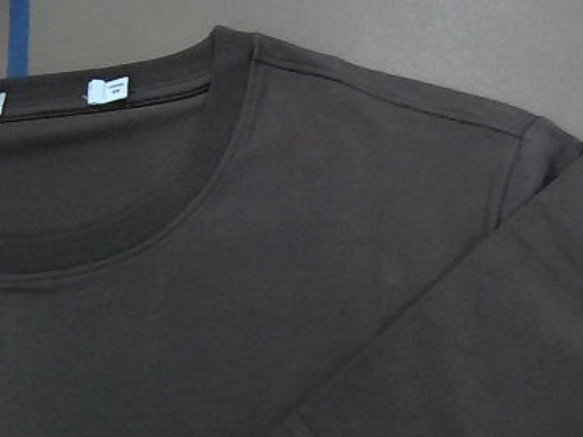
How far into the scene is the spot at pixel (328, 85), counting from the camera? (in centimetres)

33.5 centimetres

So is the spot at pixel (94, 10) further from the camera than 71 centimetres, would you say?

No

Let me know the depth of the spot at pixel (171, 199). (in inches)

12.8 inches

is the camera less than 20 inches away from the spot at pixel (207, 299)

Yes

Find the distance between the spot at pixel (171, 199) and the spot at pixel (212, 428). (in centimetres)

10.0 centimetres

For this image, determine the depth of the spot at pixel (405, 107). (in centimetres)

32.9 centimetres

